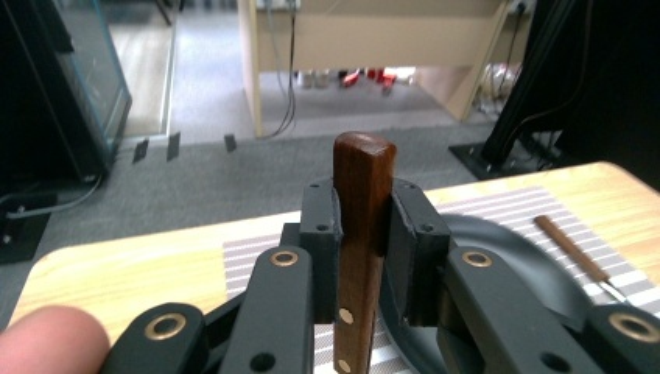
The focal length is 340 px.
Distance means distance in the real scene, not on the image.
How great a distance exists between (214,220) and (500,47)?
5.499ft

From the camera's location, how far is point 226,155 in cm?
159.8

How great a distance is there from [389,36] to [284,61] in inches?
20.40

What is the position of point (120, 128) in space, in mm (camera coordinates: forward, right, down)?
(1614, -1008, -282)

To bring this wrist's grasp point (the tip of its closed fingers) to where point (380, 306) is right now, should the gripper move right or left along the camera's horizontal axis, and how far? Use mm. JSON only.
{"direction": "right", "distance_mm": 35}

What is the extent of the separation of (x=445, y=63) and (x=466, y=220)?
1.604 metres

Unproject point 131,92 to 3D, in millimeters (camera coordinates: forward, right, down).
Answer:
(1973, -1168, -556)

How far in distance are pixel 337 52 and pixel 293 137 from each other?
0.470 m

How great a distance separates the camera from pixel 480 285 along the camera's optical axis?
6.3 centimetres

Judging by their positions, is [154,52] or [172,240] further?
[154,52]

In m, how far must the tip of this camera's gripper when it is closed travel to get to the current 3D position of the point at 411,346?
0.226

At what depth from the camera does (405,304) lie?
0.263 ft

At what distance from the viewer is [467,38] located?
1700 mm

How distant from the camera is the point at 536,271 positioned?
0.352m

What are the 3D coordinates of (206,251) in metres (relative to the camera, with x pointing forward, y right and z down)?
(0.357, -0.131, 0.068)

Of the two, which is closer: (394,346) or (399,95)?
(394,346)

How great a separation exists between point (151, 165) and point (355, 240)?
5.271 feet

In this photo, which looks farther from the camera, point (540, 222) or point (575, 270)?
point (540, 222)

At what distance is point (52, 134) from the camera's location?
1.217 m

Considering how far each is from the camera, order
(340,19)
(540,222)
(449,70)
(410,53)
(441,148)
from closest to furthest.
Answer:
(540,222), (340,19), (410,53), (441,148), (449,70)

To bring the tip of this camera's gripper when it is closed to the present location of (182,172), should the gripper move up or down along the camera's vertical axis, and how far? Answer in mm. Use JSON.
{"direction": "up", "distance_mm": 74}

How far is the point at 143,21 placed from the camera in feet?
9.525

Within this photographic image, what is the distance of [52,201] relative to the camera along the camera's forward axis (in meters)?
1.256

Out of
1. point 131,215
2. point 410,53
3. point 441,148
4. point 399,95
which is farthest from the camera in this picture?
point 399,95

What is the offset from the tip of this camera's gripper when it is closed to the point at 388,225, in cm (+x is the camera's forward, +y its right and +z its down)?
(-1.6, 0.7, 0.4)

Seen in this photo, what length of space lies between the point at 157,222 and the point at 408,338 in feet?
3.885

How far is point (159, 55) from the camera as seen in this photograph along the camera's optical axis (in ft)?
7.908
